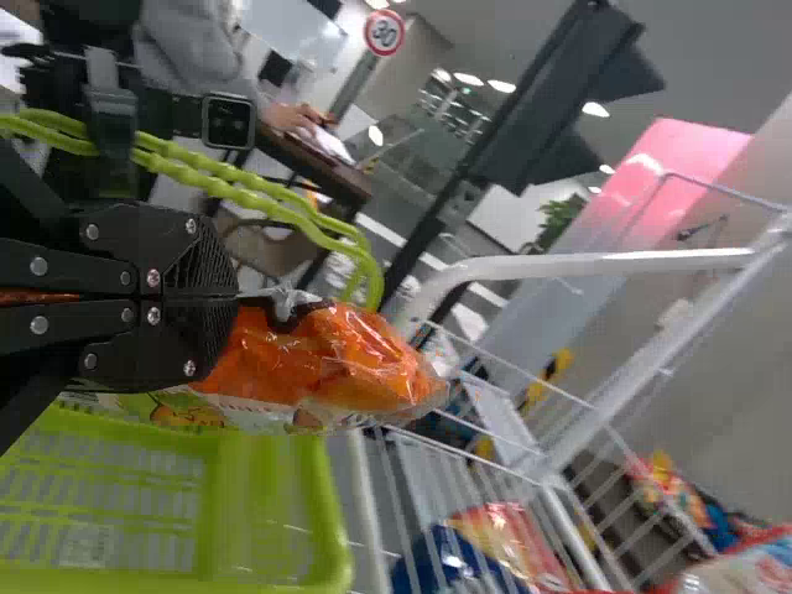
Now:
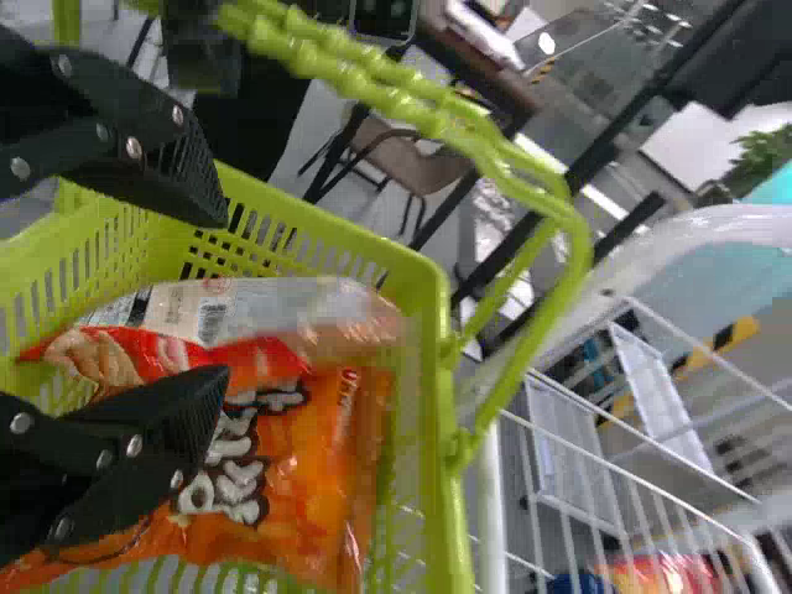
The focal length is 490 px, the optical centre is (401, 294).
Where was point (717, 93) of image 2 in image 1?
[506, 175]
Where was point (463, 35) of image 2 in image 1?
[299, 139]
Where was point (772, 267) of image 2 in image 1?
[574, 306]
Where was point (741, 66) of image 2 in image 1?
[520, 155]
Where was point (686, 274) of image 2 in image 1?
[514, 320]
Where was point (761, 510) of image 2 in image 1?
[550, 461]
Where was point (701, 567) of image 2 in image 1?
[514, 507]
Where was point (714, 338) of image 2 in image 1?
[544, 371]
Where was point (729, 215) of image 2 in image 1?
[470, 262]
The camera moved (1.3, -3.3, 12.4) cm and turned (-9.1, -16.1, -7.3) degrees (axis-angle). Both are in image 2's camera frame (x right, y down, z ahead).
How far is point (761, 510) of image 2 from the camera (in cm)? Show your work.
Same point in image 1: (550, 461)
Lens distortion: small
With the camera's turn undone = (550, 461) rotated by (9.1, 16.1, 7.3) degrees = (687, 421)
Parallax in y = 421 − 510 = -89 px
Pixels from centre = 421 − 294 = 127 px
Depth = (focal length × move down − pixels from centre × move ahead) / parallax = (490 × (-3.3) − 127 × 12.4) / (-89) = (-1617 − 1574.8) / (-89) = -3191.8 / (-89) = 35.9 cm
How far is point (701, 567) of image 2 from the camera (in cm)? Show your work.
Same point in image 1: (514, 507)
Lens distortion: small
With the camera's turn undone = (514, 507) rotated by (9.1, 16.1, 7.3) degrees = (635, 458)
Parallax in y = 458 − 567 = -109 px
Pixels from centre = 458 − 294 = 164 px
Depth = (focal length × move down − pixels from centre × move ahead) / parallax = (490 × (-3.3) − 164 × 12.4) / (-109) = (-1617 − 2033.6) / (-109) = -3650.6 / (-109) = 33.5 cm
